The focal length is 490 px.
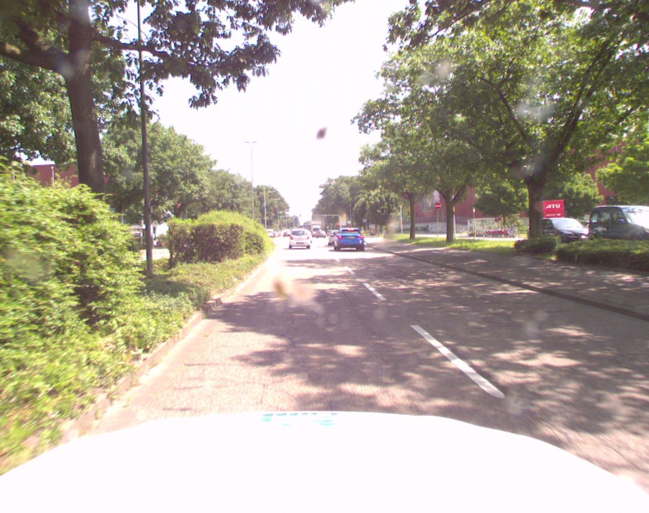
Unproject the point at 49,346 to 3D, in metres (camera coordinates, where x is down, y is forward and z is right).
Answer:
(0.86, 4.67, -2.72)

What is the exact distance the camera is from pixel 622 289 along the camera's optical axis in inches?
403

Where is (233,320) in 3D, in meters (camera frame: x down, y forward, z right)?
(1.04, 8.04, -1.54)

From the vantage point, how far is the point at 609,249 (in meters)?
14.0

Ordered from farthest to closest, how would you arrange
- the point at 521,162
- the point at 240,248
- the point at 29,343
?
the point at 521,162 > the point at 240,248 > the point at 29,343

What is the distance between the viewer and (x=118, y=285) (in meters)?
6.05

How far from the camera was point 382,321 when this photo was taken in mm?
8061

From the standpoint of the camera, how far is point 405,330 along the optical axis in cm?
730

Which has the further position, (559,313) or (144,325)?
(559,313)

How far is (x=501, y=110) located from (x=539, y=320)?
37.3 ft

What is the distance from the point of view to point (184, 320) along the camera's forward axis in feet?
23.7

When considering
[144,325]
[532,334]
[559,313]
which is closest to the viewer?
[144,325]

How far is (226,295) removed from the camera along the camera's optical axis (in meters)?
11.0

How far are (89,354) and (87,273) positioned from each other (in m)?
1.52

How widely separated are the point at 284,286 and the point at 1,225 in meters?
9.20

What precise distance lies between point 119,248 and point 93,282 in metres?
0.66

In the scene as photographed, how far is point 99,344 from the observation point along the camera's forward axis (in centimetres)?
488

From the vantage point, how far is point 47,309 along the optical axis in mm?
4578

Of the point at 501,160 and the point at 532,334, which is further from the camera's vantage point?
the point at 501,160

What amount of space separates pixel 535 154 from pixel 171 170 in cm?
3423

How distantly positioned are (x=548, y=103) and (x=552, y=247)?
5.48 meters

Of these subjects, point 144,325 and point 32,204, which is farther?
point 144,325

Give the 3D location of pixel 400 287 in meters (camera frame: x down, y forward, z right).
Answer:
(0.75, 12.48, 1.85)
